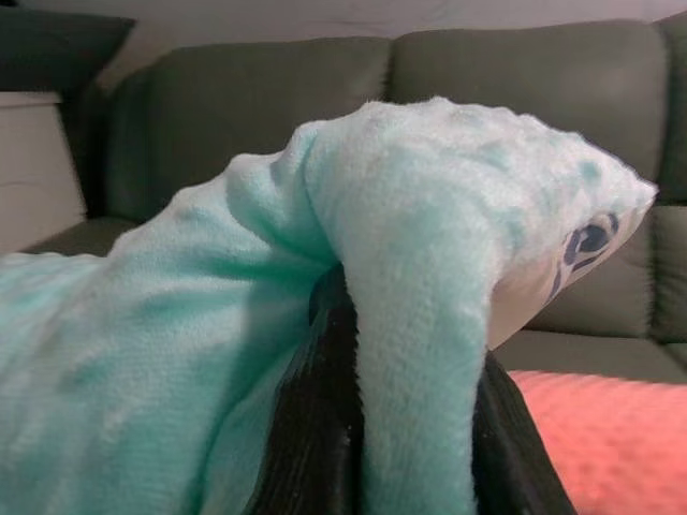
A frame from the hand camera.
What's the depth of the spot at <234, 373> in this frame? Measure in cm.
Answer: 8.9 cm.
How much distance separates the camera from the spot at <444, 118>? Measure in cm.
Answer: 11.1 cm.
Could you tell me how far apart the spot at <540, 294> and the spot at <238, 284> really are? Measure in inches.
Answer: 4.1 in.
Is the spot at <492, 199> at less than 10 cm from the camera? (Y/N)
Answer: Y.
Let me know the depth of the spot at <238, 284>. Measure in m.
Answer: 0.103 m.
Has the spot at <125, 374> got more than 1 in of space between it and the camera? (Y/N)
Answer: Y.
